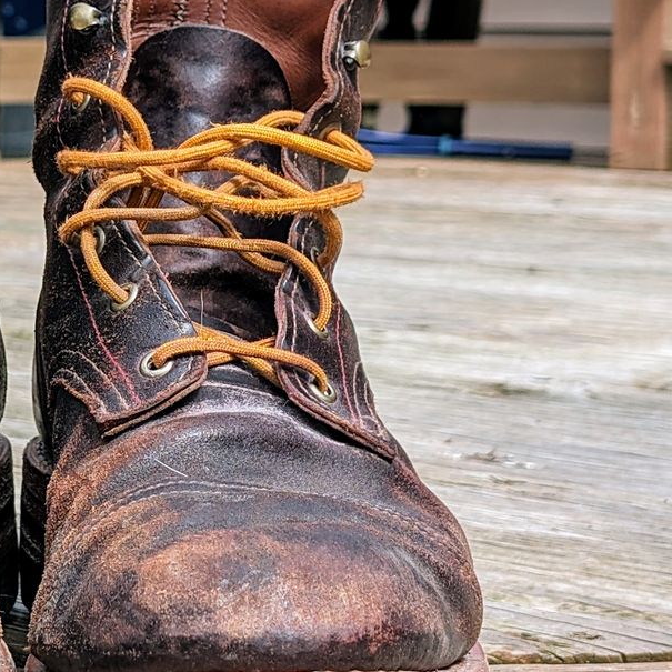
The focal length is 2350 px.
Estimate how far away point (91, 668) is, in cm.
56.8
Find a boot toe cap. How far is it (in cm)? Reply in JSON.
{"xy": [254, 587], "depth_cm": 55.9}
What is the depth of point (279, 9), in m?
0.702
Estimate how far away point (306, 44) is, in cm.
70.4
